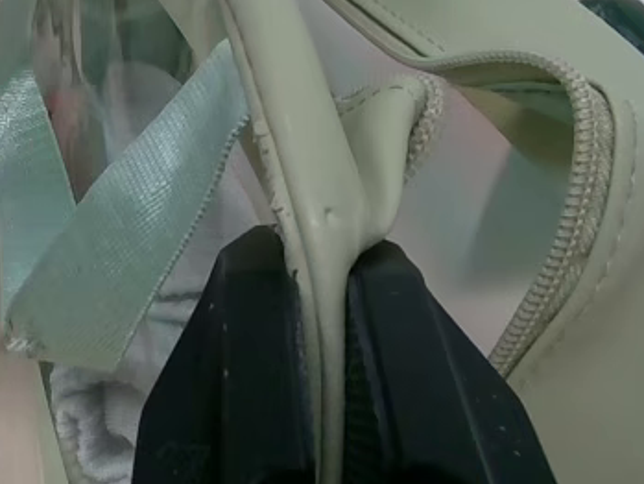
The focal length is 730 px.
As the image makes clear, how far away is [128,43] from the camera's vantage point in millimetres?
167

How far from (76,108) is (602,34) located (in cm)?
12.5

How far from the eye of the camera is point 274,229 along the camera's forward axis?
0.272 ft

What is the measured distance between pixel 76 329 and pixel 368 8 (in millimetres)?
82

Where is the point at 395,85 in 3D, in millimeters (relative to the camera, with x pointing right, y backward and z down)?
(10, -101, -22)

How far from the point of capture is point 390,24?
5.36 inches

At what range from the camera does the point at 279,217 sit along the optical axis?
0.081 meters

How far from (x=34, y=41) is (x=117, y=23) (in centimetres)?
3.9

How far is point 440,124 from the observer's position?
10.2 centimetres

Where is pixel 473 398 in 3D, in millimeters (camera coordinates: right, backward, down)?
(13, -69, 14)

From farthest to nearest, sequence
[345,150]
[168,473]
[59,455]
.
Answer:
1. [59,455]
2. [345,150]
3. [168,473]

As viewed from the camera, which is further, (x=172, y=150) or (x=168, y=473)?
(x=172, y=150)

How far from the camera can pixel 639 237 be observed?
0.098 metres

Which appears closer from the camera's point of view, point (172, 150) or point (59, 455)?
point (172, 150)

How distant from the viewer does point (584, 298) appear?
0.097 m

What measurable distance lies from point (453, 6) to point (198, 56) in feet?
0.179

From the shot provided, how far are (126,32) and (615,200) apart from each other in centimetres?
11.9

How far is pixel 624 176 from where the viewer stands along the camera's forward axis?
0.094 m

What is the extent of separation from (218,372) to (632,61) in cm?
8.4

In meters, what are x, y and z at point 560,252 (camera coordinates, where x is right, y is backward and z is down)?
(0.029, -0.093, 0.001)

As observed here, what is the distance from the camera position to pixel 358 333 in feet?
0.235

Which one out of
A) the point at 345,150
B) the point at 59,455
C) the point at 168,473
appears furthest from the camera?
the point at 59,455

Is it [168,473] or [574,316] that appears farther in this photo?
[574,316]
